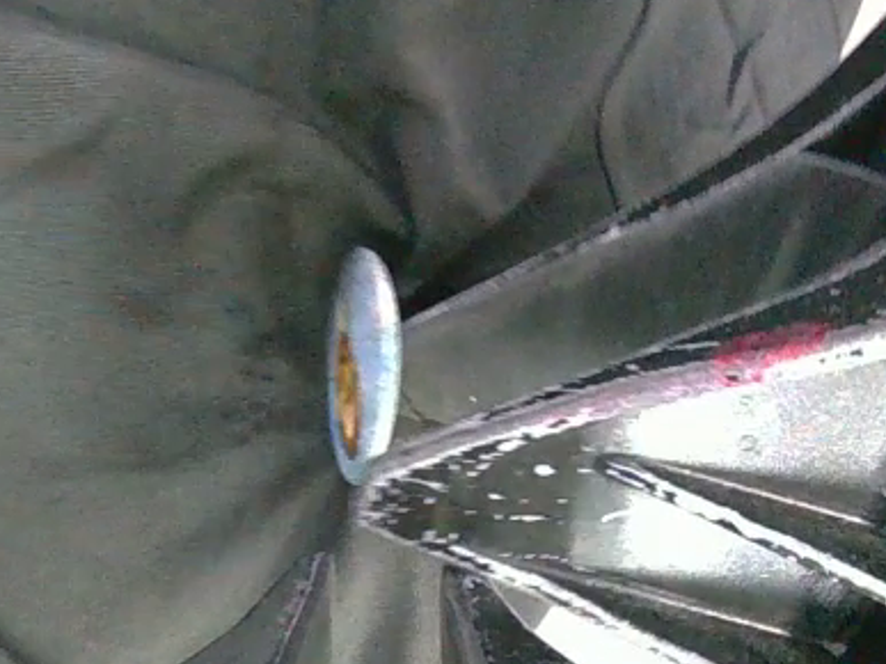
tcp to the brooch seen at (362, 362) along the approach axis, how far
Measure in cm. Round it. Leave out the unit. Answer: 4
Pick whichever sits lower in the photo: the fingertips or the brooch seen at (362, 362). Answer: the fingertips
